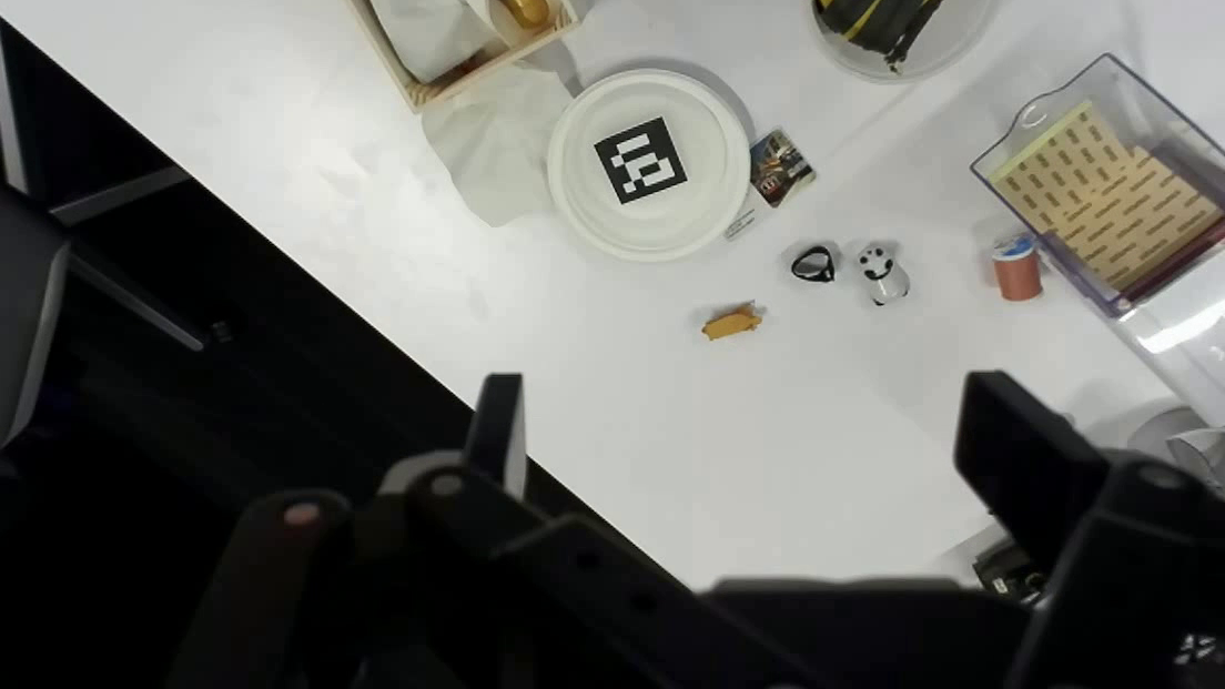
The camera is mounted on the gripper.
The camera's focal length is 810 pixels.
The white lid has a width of 15.3 cm.
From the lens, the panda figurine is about 64.7 cm away.
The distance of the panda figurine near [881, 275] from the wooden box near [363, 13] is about 43.2 cm.
